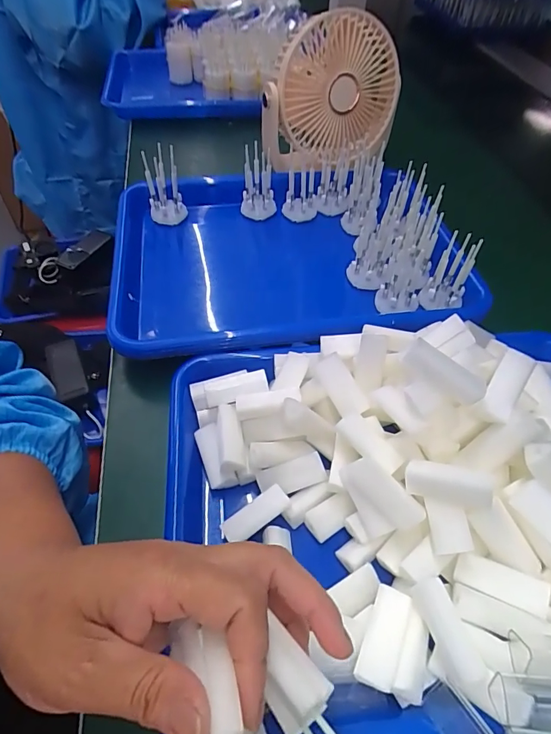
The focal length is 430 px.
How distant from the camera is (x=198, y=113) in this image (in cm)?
64.1

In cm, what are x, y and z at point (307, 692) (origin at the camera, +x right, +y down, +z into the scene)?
(1.1, 11.5, 15.2)

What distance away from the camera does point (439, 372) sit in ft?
0.804

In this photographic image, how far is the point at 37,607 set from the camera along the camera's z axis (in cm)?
16.0

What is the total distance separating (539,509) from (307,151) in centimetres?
46.5

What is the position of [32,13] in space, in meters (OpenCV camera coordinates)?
(-0.403, -0.587, 0.716)

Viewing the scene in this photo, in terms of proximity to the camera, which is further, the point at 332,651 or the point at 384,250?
the point at 384,250

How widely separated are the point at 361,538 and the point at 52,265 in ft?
2.847

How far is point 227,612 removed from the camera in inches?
6.04

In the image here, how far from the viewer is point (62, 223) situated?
1.059 metres

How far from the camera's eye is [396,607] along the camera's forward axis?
231mm

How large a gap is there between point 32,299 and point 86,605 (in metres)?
0.839

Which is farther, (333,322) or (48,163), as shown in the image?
(48,163)

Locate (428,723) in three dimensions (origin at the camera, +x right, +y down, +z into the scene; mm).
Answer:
(74, 172, 208)

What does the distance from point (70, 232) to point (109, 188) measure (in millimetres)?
154

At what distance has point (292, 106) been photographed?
0.479 metres

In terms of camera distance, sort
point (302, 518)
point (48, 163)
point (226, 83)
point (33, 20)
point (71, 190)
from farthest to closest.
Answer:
point (71, 190) → point (48, 163) → point (33, 20) → point (226, 83) → point (302, 518)

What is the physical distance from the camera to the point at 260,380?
1.016 feet

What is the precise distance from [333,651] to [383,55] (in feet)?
1.845

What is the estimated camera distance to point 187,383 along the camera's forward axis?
0.328 meters

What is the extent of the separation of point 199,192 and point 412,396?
13.98 inches

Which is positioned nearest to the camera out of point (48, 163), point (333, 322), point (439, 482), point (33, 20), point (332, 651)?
point (332, 651)

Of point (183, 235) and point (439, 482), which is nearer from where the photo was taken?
point (439, 482)
